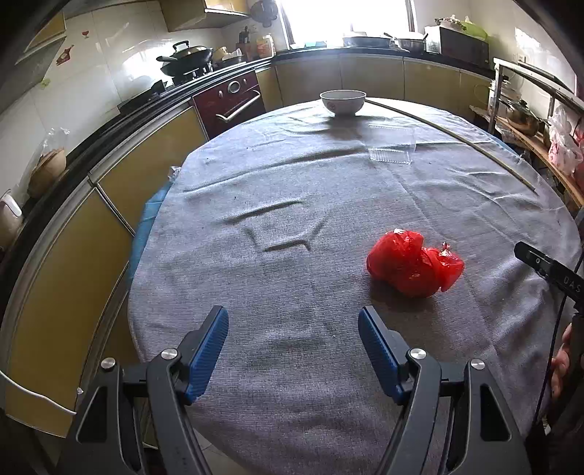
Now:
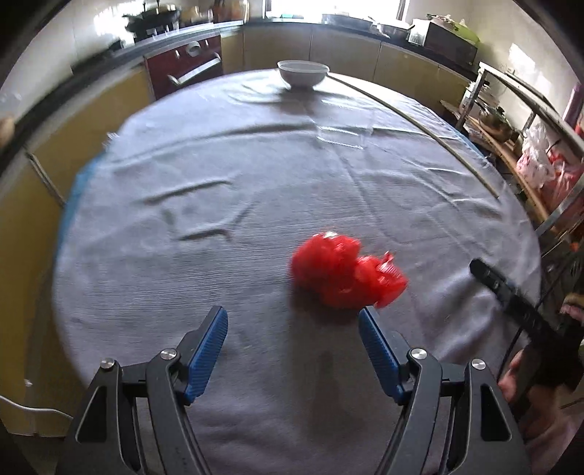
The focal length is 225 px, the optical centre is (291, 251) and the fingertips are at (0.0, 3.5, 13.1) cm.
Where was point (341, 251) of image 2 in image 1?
[409, 242]
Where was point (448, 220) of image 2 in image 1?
[493, 216]
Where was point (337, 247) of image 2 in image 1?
[405, 239]
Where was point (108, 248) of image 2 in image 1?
[189, 263]
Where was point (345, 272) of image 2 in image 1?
[414, 261]
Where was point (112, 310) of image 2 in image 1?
[197, 315]
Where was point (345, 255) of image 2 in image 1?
[412, 245]
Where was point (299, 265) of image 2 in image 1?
[374, 261]
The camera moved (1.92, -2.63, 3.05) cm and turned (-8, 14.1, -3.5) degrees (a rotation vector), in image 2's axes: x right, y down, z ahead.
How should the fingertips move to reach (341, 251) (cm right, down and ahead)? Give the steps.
Same point in image 1: (409, 242)
Lens distortion: significant, but it mostly cancels in the depth
Corrected for the turn = (409, 242) rotated by (8, -14.1, 3.5) degrees = (348, 217)
Shift in y = 217 - 251 = -34 px
Pixels from centre = 217 - 251 = -34 px
Depth = (focal length * move down - pixels from centre * move ahead) / shift = (225 * (-2.63) - (-34) * 3.05) / (-34) = (-591.75 - (-103.7)) / (-34) = -488.05 / (-34) = 14.4 cm
Right of the camera = (x - centre x) * depth / focal length = (341 - 291) * 14.4 / 225 = 3.2 cm
Down from the camera = (y - centre y) * depth / focal length = (251 - 251) * 14.4 / 225 = 0.0 cm
Offset = (right, down, depth) - fingertips = (3.2, 0.0, 14.4) - (0.0, 3.5, 13.1) = (3.2, -3.5, 1.3) cm
Between the fingers? no
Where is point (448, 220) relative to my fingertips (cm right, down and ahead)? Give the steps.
Same point in image 1: (493, 216)
Lens distortion: too large to triangulate
Depth by eye ≈ 24.0 cm
Right of the camera ≈ 20.5 cm
Down from the camera ≈ -4.1 cm
Offset = (right, down, depth) - fingertips = (20.5, -4.1, 24.0) - (0.0, 3.5, 13.1) = (20.5, -7.6, 10.9) cm
Between the fingers? no
